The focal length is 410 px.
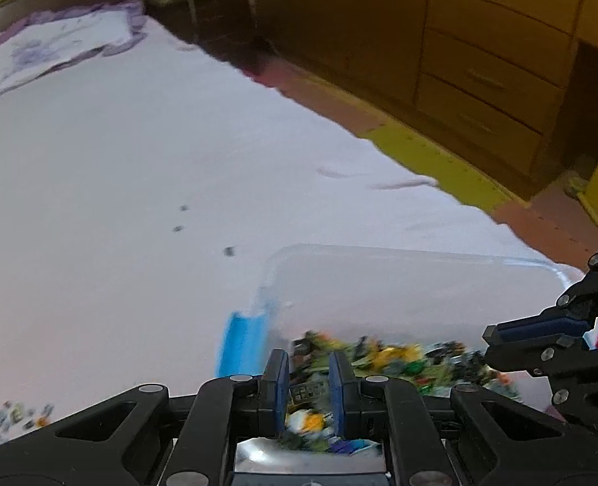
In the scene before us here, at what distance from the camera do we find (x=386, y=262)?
1.173ft

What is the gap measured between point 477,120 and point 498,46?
29.6 cm

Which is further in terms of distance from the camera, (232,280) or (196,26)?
(196,26)

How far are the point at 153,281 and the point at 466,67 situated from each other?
1199 mm

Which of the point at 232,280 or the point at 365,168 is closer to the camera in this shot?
the point at 232,280

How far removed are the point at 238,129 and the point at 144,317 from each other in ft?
1.434

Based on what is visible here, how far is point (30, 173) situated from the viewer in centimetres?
74.8

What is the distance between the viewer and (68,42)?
125.4 cm

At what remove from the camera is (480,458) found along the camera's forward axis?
0.065 metres

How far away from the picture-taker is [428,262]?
35.4 cm

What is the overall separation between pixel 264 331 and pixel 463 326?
0.217 metres

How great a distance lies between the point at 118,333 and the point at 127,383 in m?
0.074

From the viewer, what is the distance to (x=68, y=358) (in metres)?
0.447

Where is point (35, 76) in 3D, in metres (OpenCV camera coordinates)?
(-0.939, -0.598, 1.167)

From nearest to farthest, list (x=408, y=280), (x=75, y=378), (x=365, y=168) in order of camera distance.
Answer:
(x=408, y=280)
(x=75, y=378)
(x=365, y=168)

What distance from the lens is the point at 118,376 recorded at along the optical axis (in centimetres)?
43.0

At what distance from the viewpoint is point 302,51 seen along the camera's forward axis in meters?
1.895

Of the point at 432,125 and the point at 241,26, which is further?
the point at 241,26

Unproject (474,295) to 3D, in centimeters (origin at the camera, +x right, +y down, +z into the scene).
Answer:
(17.2, 5.0, 37.7)

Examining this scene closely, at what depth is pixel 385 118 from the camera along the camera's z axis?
165.9 centimetres

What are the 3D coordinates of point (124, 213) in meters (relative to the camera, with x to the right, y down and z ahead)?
(-0.283, -0.049, 0.629)

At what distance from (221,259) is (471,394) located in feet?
1.591

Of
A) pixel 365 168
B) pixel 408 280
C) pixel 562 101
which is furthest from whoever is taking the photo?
pixel 562 101
